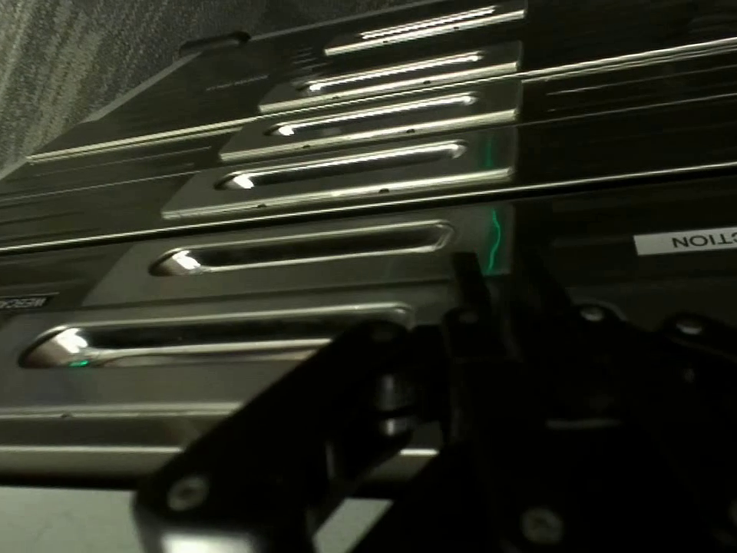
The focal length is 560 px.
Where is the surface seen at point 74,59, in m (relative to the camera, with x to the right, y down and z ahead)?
(-0.505, -0.376, 1.030)

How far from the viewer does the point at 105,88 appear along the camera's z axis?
1.053m

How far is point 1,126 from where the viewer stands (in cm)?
113.1

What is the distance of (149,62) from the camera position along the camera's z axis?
3.315 ft

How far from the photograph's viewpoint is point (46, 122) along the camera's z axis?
1.111 meters

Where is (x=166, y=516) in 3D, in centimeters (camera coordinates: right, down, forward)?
(-2.7, 3.3, 8.0)

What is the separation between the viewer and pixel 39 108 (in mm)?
1096

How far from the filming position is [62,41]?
1014 mm

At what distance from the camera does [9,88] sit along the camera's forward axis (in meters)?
1.082

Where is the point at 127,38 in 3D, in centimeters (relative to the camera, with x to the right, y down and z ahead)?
(-40.2, -40.1, 99.2)

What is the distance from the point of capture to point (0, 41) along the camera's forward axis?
1.033 m

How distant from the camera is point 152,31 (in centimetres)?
97.9
